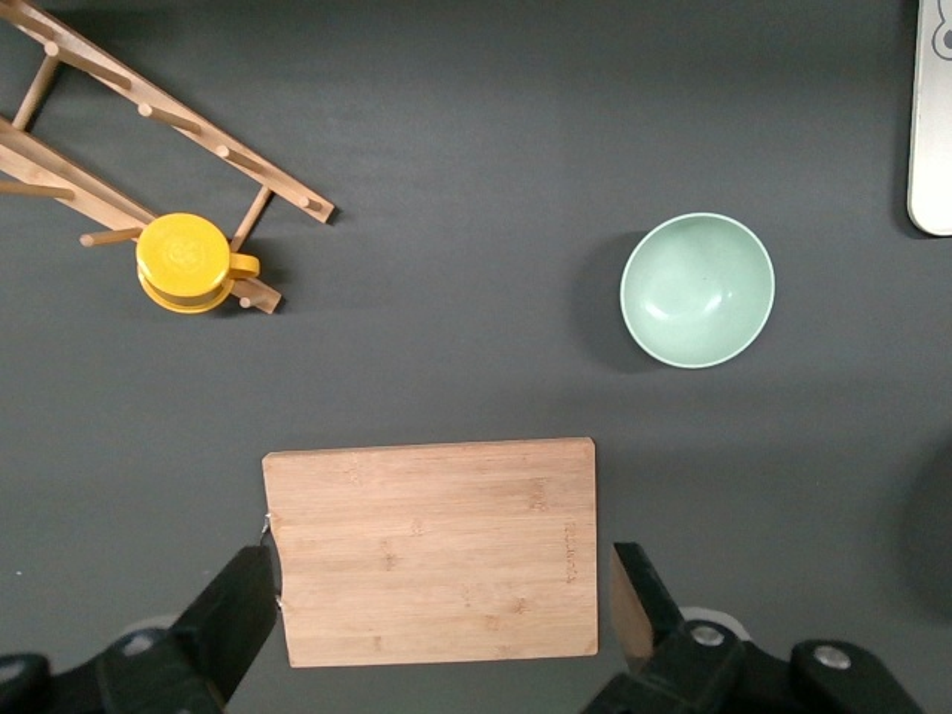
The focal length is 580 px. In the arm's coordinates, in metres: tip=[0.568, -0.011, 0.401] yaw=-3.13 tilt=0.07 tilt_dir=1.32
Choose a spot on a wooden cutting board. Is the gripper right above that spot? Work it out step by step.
Wooden cutting board: pixel (441, 551)
Going straight down, the gripper lands at: (477, 363)
Error right in the image ~ -0.042 m
Error up in the image ~ -0.191 m
Image right, in the arm's axes = (cos(yaw), sin(yaw)) = (cos(-3.13), sin(-3.13)) = (-1.000, -0.012)
Image up, in the arm's axes = (-sin(yaw), cos(yaw)) = (0.012, -1.000)
Move = error right * image right + error up * image up = -0.042 * (-1.000, -0.012) + (-0.191) * (0.012, -1.000) = (0.040, 0.192) m
New position = tip + move = (0.568, -0.011) + (0.040, 0.192) = (0.608, 0.181) m
Length of the move = sqrt(0.040**2 + 0.192**2) = 0.196 m
Lined up (within 0.02 m)? 0.196 >= 0.02, so no
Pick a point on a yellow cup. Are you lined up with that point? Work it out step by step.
Yellow cup: pixel (186, 267)
Going straight down, the gripper lands at: (477, 363)
Error right in the image ~ -0.222 m
Error up in the image ~ 0.098 m
Image right, in the arm's axes = (cos(yaw), sin(yaw)) = (cos(-3.13), sin(-3.13)) = (-1.000, -0.012)
Image up, in the arm's axes = (-sin(yaw), cos(yaw)) = (0.012, -1.000)
Move = error right * image right + error up * image up = -0.222 * (-1.000, -0.012) + 0.098 * (0.012, -1.000) = (0.223, -0.095) m
New position = tip + move = (0.568, -0.011) + (0.223, -0.095) = (0.791, -0.106) m
Length of the move = sqrt(0.223**2 + (-0.095)**2) = 0.242 m
Lined up (within 0.02 m)? 0.242 >= 0.02, so no
